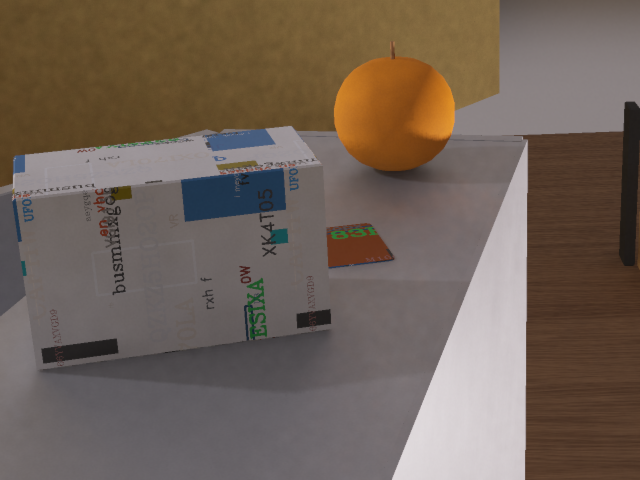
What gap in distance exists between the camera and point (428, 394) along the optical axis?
1.570 feet

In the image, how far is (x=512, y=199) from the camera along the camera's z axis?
2.354 ft

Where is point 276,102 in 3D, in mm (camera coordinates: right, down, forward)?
(-167, -529, 4805)

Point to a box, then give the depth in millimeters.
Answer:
[171,245], 503 millimeters

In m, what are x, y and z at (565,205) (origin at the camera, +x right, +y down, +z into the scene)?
(0.877, -0.123, 4.463)

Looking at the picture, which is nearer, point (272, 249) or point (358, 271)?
point (272, 249)

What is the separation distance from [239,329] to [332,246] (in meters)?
0.11

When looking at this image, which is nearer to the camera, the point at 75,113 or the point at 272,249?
the point at 272,249

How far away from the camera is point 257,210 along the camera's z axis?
506 mm

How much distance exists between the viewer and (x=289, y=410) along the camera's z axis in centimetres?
46.7

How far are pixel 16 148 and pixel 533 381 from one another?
178.1cm

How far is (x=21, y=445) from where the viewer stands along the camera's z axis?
0.45 m

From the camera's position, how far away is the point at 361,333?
0.53 m

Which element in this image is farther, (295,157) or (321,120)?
(321,120)

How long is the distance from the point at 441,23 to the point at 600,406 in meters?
2.82

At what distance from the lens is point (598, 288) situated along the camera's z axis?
3.75m

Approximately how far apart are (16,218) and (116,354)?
0.07 meters

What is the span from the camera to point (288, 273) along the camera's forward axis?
51.8 cm
